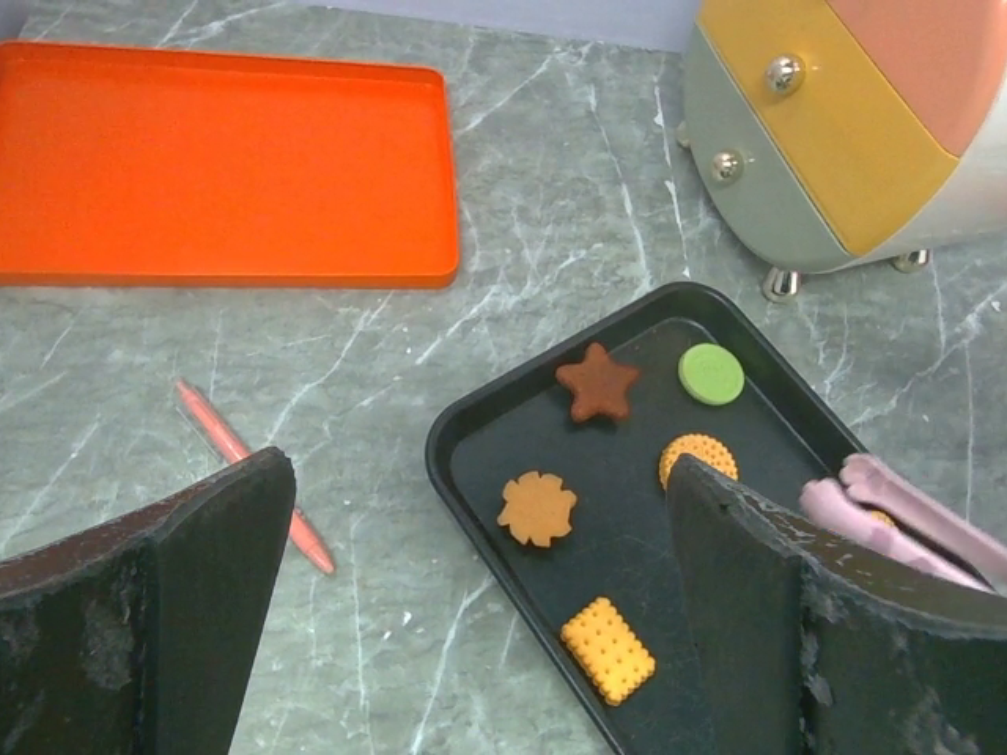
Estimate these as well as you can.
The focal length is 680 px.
**Question:** With columns numbered from the right edge, is the column shift that would bring the green round to the centre positive or negative?
**Answer:** positive

**Question:** Suppose the length of the green round minus the length of the baking tray seen at (165, 165) came out above zero. Must something have gone wrong?
**Answer:** yes

**Question:** If the left arm grips the green round across its width and the right arm grips the baking tray seen at (165, 165) the same way, which arm's gripper is open narrower, right arm or left arm?
**Answer:** left arm

**Question:** If this photo were printed and then turned round through a full circle, which side would the green round be on, left or right?
**Answer:** right

